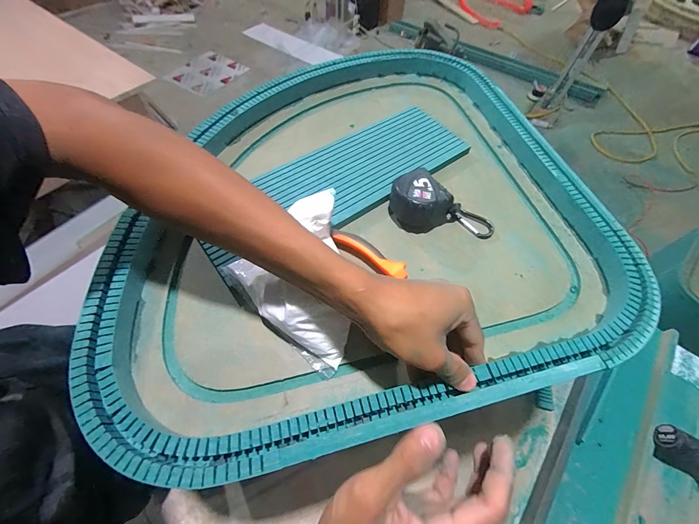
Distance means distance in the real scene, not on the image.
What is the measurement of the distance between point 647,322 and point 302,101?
1.796 ft

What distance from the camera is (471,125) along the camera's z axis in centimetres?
51.6

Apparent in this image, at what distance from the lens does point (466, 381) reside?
0.853 ft

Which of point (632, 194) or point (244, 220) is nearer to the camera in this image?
point (244, 220)

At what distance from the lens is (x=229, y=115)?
17.36 inches

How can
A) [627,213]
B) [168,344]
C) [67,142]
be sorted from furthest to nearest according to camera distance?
[627,213], [168,344], [67,142]

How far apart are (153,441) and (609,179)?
284.9 cm

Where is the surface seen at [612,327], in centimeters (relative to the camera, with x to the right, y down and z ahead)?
(26.5, 6.6, 30.6)

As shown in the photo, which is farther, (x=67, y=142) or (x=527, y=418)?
(x=527, y=418)

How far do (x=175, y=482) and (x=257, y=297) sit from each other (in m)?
0.154

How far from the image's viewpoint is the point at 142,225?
1.122ft

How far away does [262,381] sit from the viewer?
11.45 inches

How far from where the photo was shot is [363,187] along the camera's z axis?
16.21 inches

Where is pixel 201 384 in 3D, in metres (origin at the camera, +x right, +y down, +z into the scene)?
(-0.139, 0.115, 0.286)

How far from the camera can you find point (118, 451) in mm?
231

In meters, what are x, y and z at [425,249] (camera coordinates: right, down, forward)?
(0.094, -0.015, 0.374)

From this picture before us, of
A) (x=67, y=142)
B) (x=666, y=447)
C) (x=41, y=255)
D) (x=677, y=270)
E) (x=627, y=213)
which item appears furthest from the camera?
(x=627, y=213)

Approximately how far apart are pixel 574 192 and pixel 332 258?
1.201 ft

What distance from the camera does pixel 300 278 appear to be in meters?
0.231

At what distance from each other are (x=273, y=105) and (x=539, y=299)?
47.3cm

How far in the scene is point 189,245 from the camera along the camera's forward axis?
36.5 centimetres

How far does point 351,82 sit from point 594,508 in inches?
34.35

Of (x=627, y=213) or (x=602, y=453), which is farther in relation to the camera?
(x=627, y=213)
